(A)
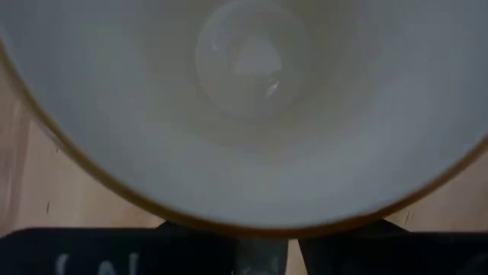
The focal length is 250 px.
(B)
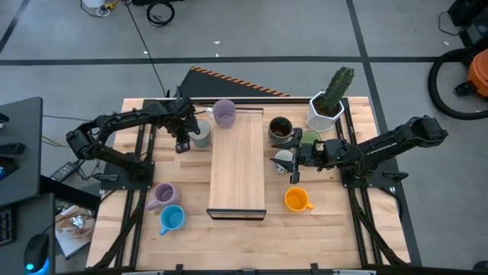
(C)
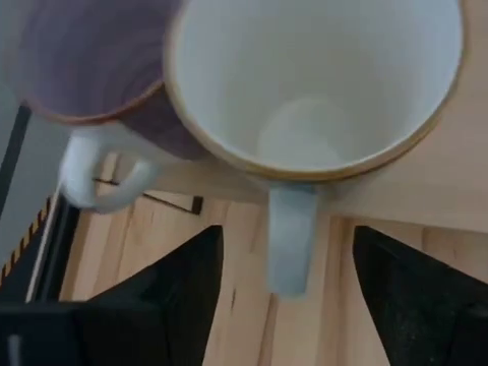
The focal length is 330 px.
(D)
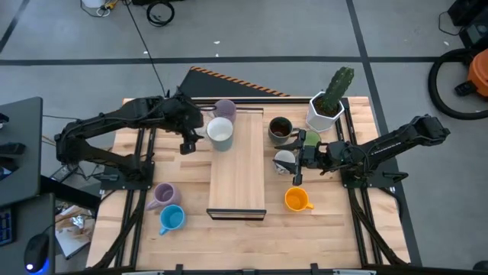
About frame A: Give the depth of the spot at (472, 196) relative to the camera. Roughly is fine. Roughly 17 cm.
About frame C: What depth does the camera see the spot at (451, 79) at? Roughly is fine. Roughly 9 cm.
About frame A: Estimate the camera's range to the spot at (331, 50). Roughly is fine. Roughly 13 cm.
